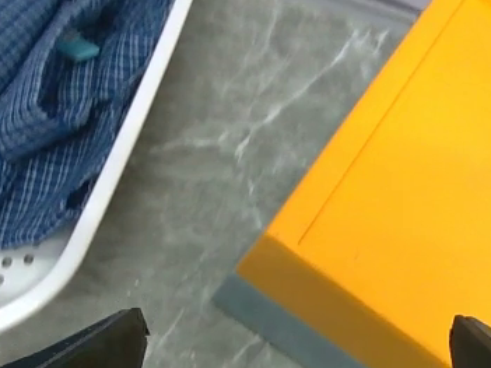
Sideways direction to move the gripper toward the blue checked cloth at [17, 181]? -> left
Relative position in the image: is the blue checked cloth at [17, 181] right or left of the yellow-orange box at [462, 193]? -> left
